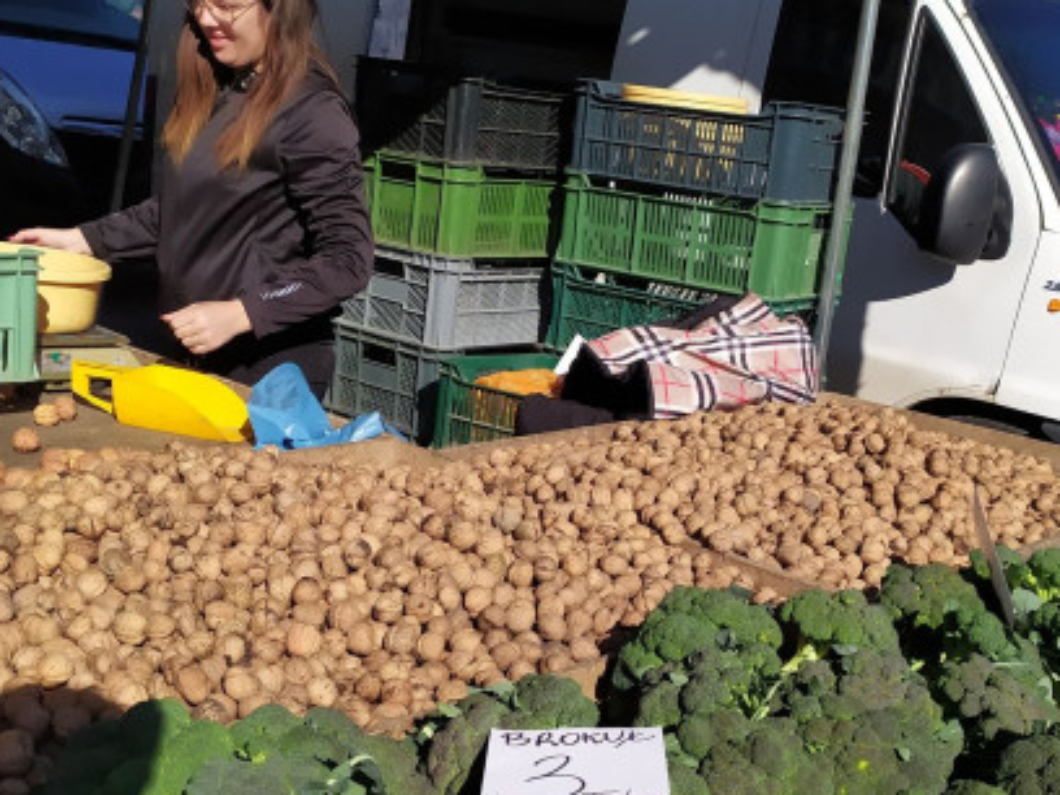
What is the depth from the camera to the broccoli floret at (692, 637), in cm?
252.3
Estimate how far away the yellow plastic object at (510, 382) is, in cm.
548.2
